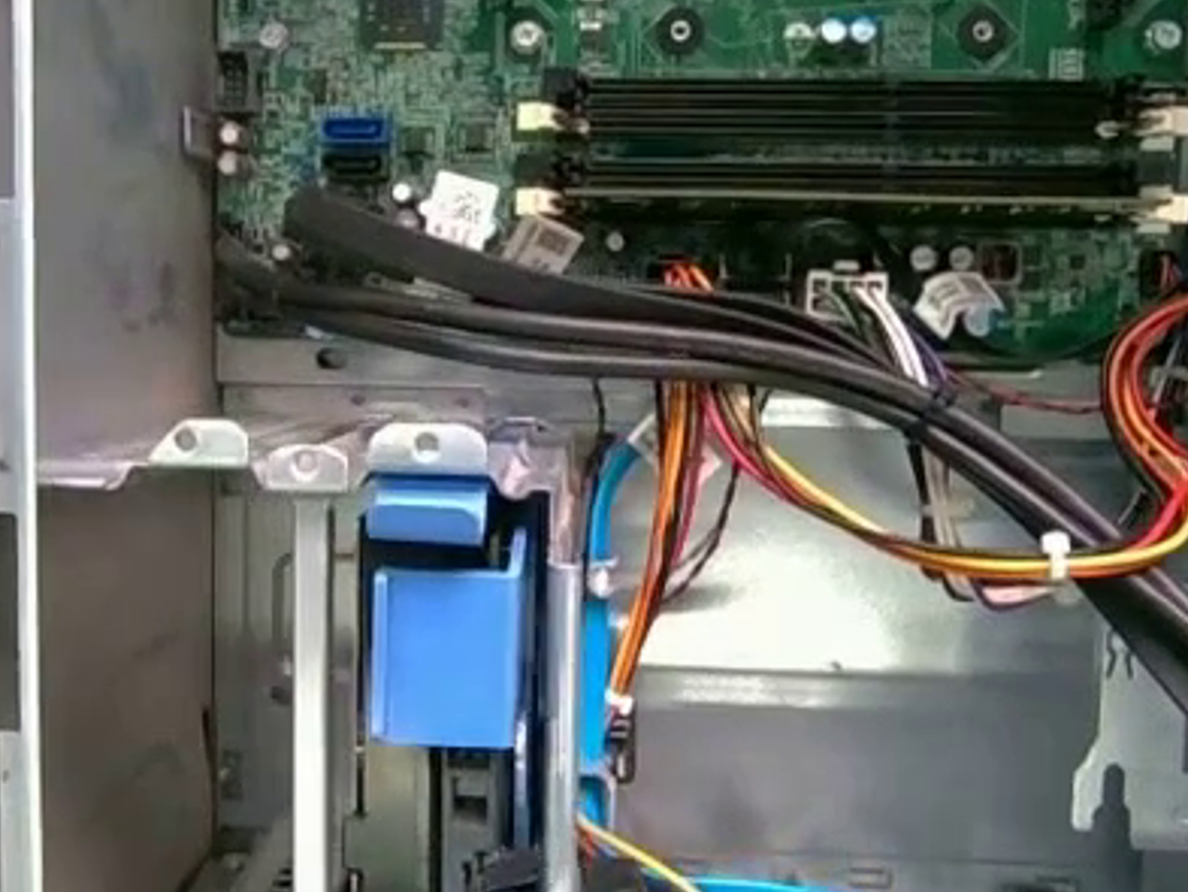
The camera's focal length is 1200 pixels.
Input: the small blue latch seen at (445, 621) how wide
A) 2.3 cm
B) 0.7 cm
C) 4.3 cm
D) 1.3 cm
Output: A) 2.3 cm
Input: What's your best estimate of how long the small blue latch seen at (445, 621) is?
A) 3.9 cm
B) 6.3 cm
Output: A) 3.9 cm
Input: How far off is the small blue latch seen at (445, 621) from whoever took this picture?
A) 31.1 cm
B) 9.9 cm
C) 17.6 cm
Output: C) 17.6 cm
